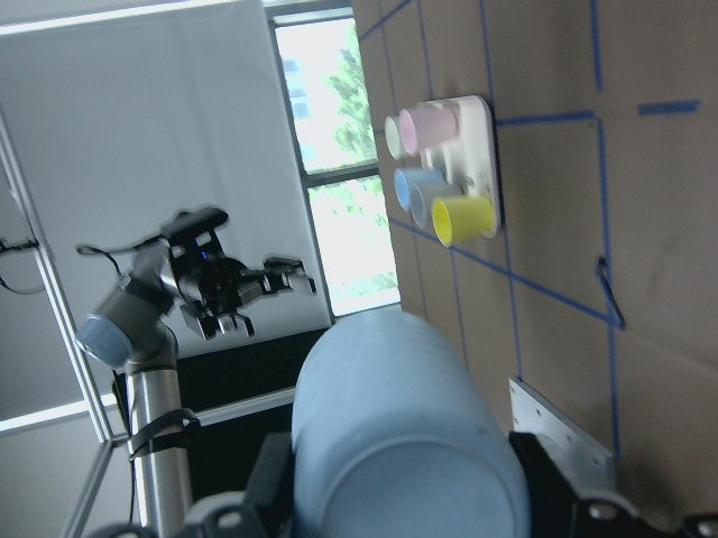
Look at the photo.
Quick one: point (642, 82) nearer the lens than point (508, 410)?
Yes
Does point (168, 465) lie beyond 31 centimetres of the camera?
Yes
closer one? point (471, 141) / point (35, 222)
Point (471, 141)
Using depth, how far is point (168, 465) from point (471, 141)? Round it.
~69 centimetres
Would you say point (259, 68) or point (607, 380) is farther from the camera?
Point (259, 68)
